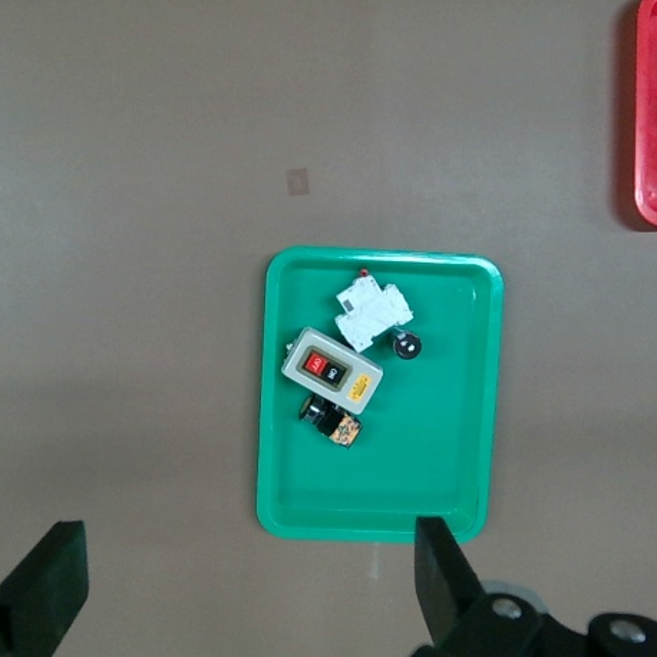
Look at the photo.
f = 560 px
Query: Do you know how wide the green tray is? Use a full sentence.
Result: The true width of the green tray is 10.3 inches.
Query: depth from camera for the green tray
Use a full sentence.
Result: Along the camera's viewing axis, the green tray is 25.6 inches out.
